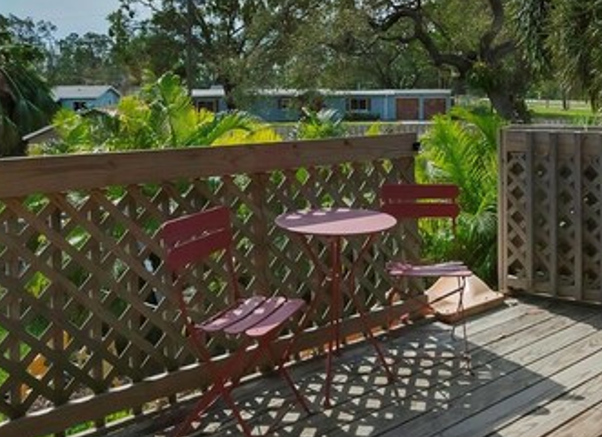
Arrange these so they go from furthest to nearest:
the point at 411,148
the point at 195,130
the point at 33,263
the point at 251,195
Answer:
the point at 195,130
the point at 411,148
the point at 251,195
the point at 33,263

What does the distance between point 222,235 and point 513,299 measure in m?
2.54

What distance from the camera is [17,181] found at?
2596mm

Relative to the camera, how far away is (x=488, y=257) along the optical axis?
639 cm

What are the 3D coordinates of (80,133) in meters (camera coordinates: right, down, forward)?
(-2.21, -0.87, 6.86)

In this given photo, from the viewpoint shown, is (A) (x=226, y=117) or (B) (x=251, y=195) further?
(A) (x=226, y=117)

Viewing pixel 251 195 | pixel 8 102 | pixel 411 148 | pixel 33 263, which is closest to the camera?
pixel 33 263

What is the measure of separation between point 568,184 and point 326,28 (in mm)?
14410

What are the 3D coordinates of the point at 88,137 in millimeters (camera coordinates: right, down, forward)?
(-2146, -838, 6885)

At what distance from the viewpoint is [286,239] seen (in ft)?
13.1

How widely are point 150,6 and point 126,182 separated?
32357 millimetres

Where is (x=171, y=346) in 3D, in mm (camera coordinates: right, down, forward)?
(-587, 580, 3215)

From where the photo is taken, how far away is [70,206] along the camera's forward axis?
278 cm

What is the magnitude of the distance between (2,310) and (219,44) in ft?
91.7

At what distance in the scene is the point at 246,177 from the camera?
341 centimetres

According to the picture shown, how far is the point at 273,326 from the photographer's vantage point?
271 centimetres

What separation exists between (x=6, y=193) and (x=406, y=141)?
7.64 ft

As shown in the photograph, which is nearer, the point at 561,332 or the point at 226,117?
the point at 561,332

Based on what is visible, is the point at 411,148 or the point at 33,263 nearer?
the point at 33,263

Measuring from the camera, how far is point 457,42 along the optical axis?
16.8m

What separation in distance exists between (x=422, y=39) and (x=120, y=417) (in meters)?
14.4

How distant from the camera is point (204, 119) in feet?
21.9

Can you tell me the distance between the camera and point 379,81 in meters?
23.0
